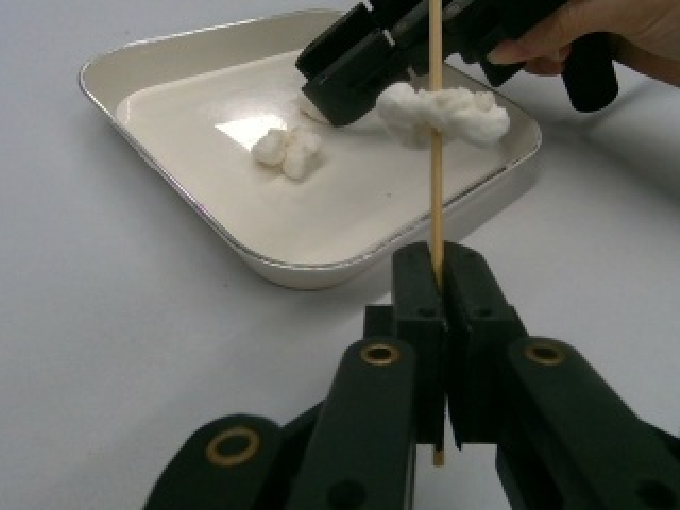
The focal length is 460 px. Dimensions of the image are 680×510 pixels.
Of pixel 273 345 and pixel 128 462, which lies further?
pixel 273 345

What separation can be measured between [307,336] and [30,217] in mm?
100

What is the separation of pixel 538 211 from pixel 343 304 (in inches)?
3.86

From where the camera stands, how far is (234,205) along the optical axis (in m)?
0.170

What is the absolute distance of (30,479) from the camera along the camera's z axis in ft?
0.357

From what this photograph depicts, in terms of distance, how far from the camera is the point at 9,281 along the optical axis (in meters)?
0.143

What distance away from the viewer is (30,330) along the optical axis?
5.24 inches

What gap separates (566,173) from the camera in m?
0.208

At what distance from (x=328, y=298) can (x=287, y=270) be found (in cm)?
2.1

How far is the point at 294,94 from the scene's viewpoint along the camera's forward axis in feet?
0.735

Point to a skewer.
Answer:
[436,139]

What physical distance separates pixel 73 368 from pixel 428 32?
6.20 inches

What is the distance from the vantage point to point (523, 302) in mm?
154

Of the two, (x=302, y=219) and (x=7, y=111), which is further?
(x=7, y=111)

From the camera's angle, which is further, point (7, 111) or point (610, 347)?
point (7, 111)

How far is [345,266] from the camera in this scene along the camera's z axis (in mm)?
134

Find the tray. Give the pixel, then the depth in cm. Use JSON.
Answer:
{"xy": [158, 64], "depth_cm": 21.3}

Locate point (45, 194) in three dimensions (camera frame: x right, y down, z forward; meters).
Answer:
(-0.101, -0.021, 0.168)

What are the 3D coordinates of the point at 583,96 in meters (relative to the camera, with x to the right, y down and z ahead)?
(0.114, -0.074, 0.205)
